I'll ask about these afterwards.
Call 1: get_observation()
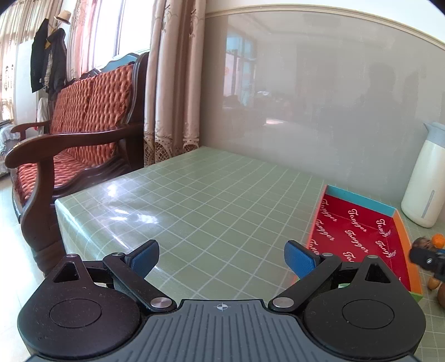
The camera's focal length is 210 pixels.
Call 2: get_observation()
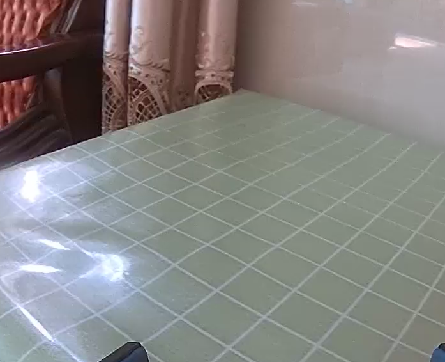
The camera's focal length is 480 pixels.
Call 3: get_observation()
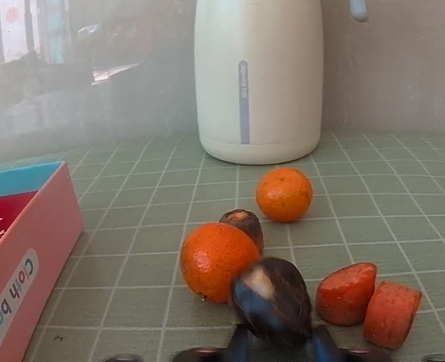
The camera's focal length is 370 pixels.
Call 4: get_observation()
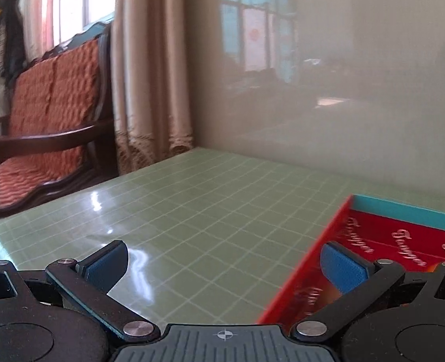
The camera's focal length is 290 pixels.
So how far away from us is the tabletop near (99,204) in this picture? 45.1 centimetres.
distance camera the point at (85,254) 32.5 centimetres.
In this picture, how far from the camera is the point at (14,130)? 160.3 centimetres.
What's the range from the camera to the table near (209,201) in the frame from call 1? 39.9 centimetres.
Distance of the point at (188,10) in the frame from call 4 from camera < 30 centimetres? Nope.
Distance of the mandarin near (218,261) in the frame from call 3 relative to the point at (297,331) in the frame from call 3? 5.9 centimetres.
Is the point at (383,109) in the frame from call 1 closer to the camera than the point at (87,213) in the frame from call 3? Nope.
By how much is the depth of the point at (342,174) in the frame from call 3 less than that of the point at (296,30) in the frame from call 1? 15.0 centimetres.
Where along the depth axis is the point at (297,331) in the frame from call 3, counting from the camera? 12.7 centimetres.
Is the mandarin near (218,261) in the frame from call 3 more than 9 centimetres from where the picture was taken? Yep.
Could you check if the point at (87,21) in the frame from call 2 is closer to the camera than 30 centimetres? Nope.
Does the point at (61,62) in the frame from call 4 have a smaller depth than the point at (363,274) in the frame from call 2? Nope.
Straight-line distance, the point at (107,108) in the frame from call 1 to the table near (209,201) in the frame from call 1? 79.1 centimetres.
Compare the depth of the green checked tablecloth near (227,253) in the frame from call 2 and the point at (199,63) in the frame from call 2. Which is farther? The point at (199,63) in the frame from call 2.
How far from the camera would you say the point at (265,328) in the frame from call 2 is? 26.8 centimetres.
